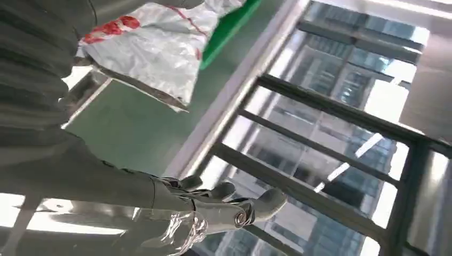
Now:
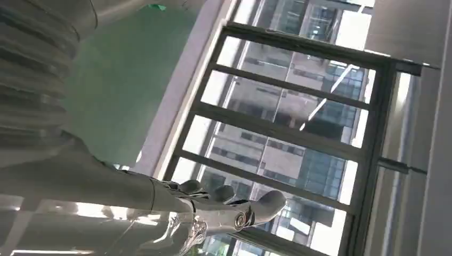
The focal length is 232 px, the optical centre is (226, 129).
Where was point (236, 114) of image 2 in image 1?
[254, 162]
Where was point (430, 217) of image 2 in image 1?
out of view
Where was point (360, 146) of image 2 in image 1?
[383, 226]
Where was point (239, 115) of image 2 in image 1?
[256, 164]
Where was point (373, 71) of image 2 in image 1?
[404, 145]
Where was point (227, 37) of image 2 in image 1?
[259, 87]
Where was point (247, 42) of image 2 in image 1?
[277, 94]
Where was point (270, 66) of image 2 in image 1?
[296, 119]
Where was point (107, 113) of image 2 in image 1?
[127, 154]
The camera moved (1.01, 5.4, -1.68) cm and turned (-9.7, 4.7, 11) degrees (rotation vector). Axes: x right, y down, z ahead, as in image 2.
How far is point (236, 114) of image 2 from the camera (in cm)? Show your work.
In image 1: (254, 162)
Lens distortion: small
With the camera's turn undone = (254, 162) rotated by (9.7, -4.7, -11) degrees = (237, 119)
Shift in y = 119 - 114 = 5 px, too small to triangulate
Depth ~ 286.1 cm
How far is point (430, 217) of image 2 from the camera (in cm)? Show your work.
In image 1: out of view, so can't triangulate
Depth ~ 202.2 cm
